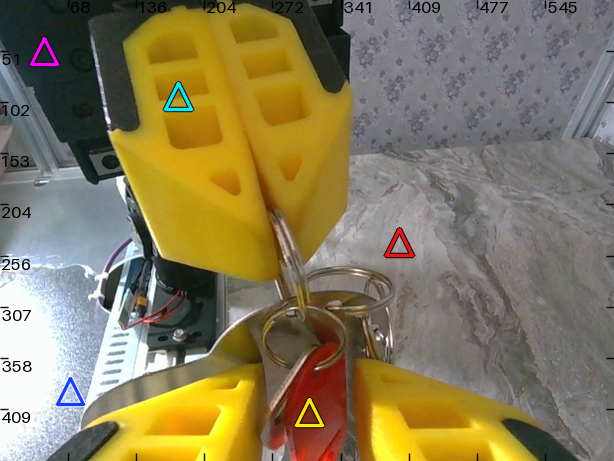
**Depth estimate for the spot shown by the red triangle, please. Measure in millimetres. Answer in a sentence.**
From the viewpoint of this photo, the spot shown by the red triangle is 524 mm away.

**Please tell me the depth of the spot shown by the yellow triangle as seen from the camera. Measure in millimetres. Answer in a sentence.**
The camera is separated from the spot shown by the yellow triangle by 89 mm.

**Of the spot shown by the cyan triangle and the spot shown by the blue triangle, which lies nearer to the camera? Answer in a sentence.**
Out of the spot shown by the cyan triangle and the spot shown by the blue triangle, closest to the camera is the spot shown by the cyan triangle.

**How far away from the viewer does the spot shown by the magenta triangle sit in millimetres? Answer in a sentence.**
Measured from the camera, the spot shown by the magenta triangle is 103 mm away.

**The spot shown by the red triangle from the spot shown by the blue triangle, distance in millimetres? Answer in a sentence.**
A string stretched from the spot shown by the red triangle to the spot shown by the blue triangle would measure 411 mm.

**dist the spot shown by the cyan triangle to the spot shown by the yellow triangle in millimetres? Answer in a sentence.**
The segment joining the spot shown by the cyan triangle and the spot shown by the yellow triangle has a length of 77 mm.

